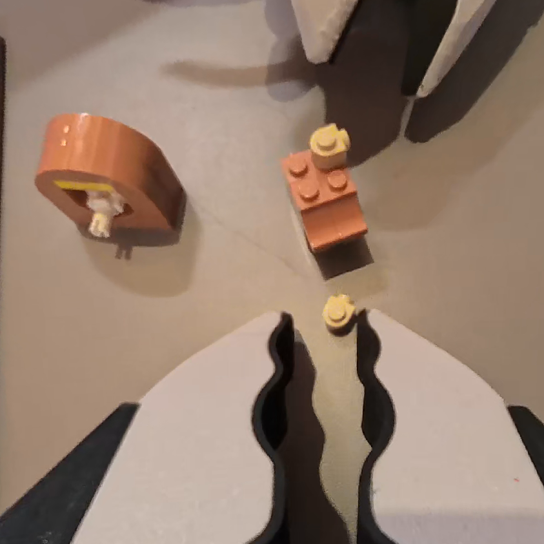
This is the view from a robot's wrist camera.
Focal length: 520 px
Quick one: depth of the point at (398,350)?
10.5 centimetres.

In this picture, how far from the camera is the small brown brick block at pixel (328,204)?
14.0 centimetres.

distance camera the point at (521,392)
13.2 centimetres.

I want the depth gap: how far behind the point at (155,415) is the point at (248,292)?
6.6 centimetres.

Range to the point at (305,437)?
13.7 centimetres.

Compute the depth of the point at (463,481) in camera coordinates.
7.2 centimetres.

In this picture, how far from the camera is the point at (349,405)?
13.8 centimetres.

